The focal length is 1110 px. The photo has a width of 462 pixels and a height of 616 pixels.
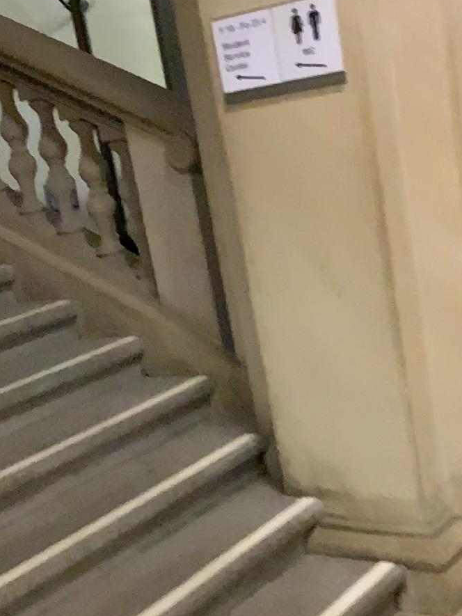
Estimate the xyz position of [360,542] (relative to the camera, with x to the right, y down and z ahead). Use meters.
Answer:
(0.41, 0.75, 3.47)

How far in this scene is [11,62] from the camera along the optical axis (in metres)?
4.57

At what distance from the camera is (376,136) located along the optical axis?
3187 millimetres

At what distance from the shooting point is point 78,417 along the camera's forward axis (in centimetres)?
377

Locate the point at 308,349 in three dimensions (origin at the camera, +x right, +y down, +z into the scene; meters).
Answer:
(0.24, 0.13, 3.45)

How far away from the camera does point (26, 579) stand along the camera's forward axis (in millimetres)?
3053

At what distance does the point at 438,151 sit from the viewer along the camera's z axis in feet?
10.6

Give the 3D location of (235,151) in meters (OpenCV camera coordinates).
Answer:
(0.02, -0.48, 3.46)

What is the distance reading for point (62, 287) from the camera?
14.7ft

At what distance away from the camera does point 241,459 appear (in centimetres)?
380

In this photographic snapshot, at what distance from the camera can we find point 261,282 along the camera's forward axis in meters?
3.49

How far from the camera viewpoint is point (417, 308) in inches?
129
